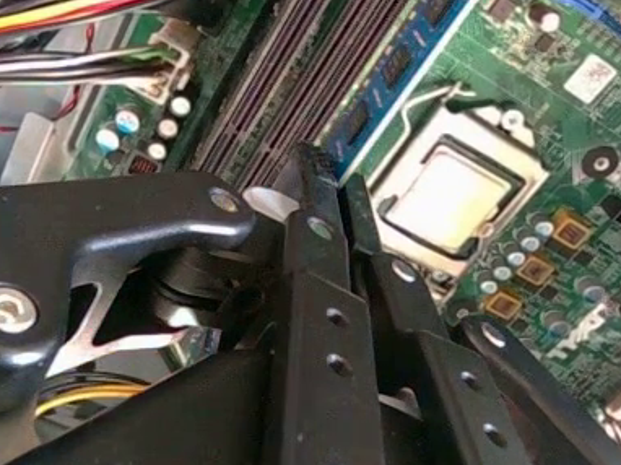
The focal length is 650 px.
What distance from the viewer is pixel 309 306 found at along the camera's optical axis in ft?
0.314

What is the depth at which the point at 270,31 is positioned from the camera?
189mm

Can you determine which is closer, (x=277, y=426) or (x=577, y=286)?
(x=277, y=426)

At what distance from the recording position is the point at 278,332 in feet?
0.306

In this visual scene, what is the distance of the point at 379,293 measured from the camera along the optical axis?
12.0 centimetres

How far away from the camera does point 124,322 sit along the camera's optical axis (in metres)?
0.109

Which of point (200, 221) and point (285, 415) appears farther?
point (200, 221)

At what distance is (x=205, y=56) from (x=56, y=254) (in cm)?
12.6

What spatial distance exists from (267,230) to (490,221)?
12.4 cm

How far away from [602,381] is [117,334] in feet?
0.767

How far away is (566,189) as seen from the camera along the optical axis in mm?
229

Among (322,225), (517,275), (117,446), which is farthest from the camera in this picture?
(517,275)

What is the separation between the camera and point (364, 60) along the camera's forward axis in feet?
0.657

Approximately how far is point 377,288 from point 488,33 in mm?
115

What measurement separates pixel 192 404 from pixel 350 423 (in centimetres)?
1.9

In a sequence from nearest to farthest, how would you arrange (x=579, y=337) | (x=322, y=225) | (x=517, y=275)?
(x=322, y=225), (x=517, y=275), (x=579, y=337)

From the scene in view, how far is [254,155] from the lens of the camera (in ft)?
0.702

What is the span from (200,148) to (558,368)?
0.570 feet

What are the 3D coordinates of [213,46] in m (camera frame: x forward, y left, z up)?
(0.195, 0.030, 0.057)

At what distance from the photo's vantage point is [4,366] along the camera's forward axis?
6.7cm

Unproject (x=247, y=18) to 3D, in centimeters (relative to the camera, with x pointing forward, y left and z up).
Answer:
(19.5, 1.9, 6.5)

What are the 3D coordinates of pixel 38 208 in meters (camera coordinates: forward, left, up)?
(0.089, 0.039, 0.003)

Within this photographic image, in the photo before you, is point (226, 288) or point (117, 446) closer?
point (117, 446)
